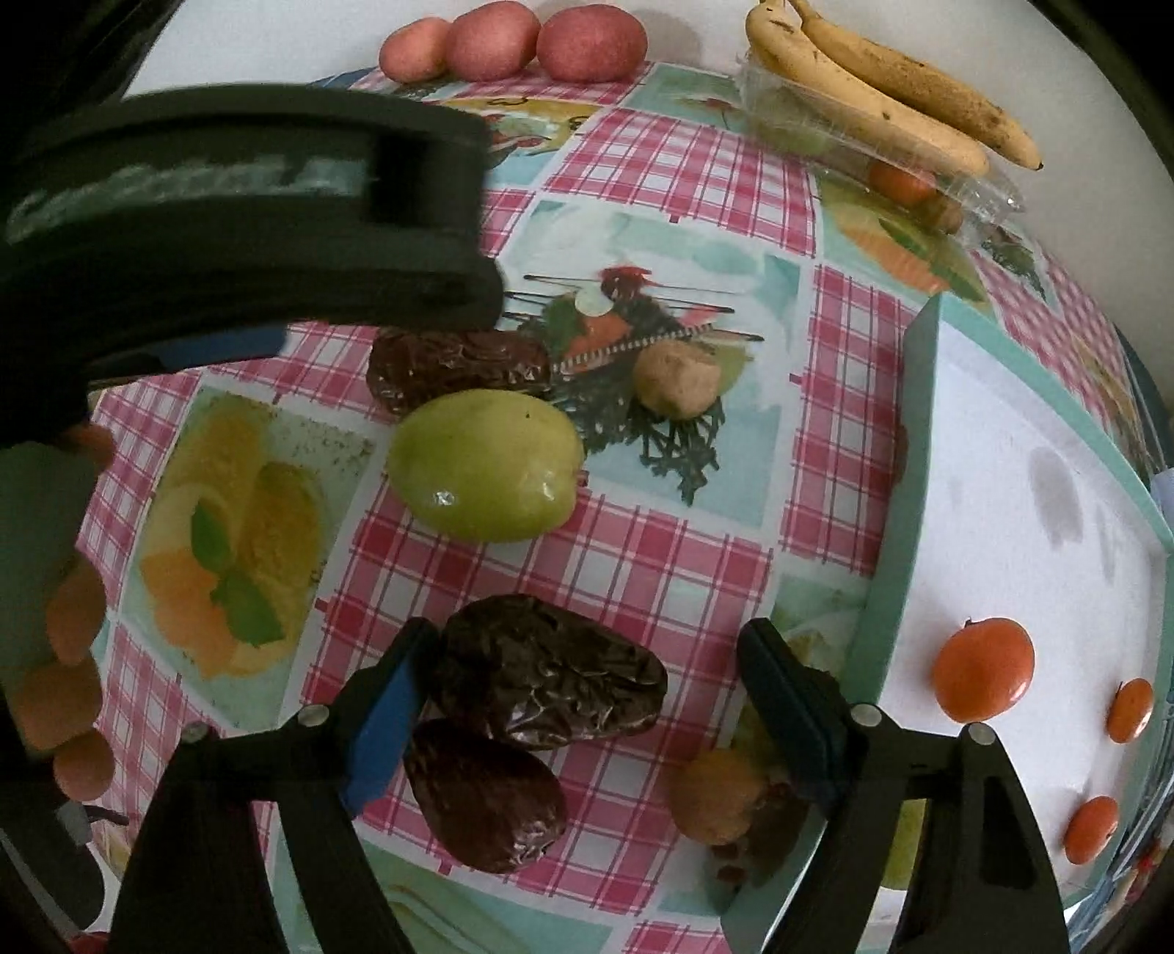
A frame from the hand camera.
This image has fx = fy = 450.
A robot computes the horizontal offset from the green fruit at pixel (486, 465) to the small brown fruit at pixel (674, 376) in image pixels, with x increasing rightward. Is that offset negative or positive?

Positive.

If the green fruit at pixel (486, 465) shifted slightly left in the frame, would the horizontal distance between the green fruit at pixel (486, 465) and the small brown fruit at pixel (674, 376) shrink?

No.

